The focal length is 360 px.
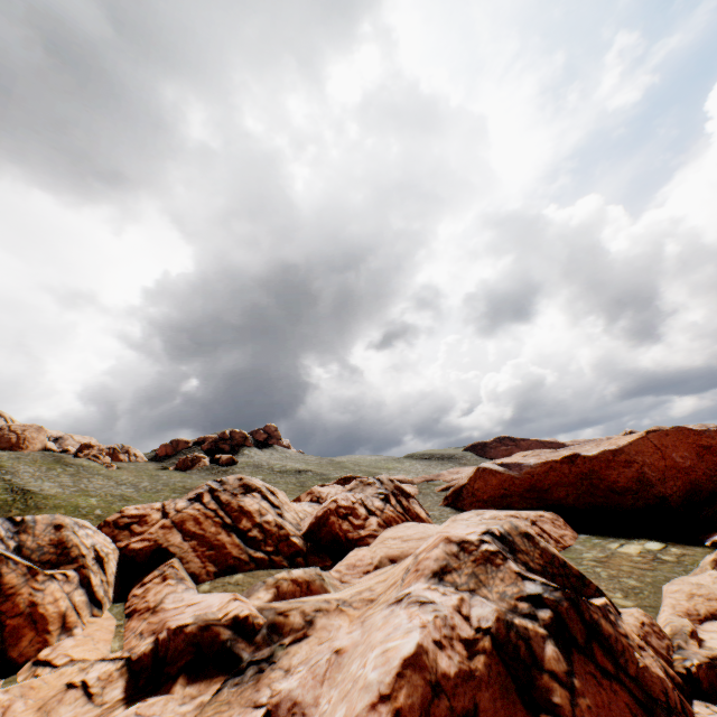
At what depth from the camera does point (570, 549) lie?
31.8 m

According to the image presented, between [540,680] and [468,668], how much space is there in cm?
222

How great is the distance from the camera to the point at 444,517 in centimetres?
4391

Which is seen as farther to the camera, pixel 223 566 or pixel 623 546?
pixel 623 546

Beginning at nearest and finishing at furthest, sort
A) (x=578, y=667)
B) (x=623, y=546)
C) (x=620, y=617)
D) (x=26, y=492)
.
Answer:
1. (x=578, y=667)
2. (x=620, y=617)
3. (x=623, y=546)
4. (x=26, y=492)

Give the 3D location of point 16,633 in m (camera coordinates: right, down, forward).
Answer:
(-16.77, 13.47, 17.56)

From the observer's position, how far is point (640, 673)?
12320mm

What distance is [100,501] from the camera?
45938mm

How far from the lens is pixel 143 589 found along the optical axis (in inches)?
939

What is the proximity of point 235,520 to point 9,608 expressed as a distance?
14869mm

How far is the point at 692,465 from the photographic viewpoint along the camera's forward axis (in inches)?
1615

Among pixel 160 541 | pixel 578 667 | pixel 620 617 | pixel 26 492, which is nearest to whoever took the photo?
pixel 578 667

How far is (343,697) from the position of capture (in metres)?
10.6

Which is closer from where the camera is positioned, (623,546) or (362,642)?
(362,642)

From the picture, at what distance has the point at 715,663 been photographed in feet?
46.5

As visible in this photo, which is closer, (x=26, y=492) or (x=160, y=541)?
(x=160, y=541)

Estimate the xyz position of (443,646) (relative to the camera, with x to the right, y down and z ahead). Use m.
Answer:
(2.49, 8.51, 10.57)

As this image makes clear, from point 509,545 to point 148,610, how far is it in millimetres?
21107

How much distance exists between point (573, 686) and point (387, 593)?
787cm

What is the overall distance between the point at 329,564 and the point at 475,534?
681 inches

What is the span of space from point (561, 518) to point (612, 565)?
43.3ft

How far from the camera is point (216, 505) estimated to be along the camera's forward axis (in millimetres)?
32031

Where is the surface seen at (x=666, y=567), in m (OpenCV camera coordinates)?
(23.34, 15.85, 27.20)
